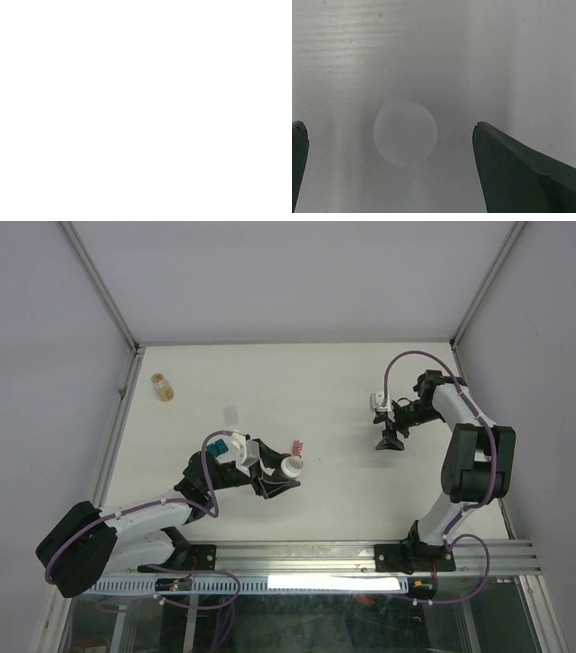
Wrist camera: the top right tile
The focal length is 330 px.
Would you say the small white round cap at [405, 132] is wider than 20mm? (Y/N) Y
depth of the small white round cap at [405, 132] Approximately 209mm
